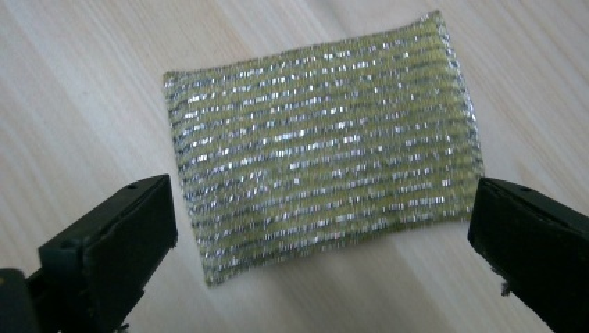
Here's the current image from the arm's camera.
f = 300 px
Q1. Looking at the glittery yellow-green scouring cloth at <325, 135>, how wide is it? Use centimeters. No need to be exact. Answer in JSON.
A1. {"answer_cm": 9}

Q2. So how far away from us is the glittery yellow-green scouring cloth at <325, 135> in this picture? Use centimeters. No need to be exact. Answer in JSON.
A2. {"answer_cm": 14}

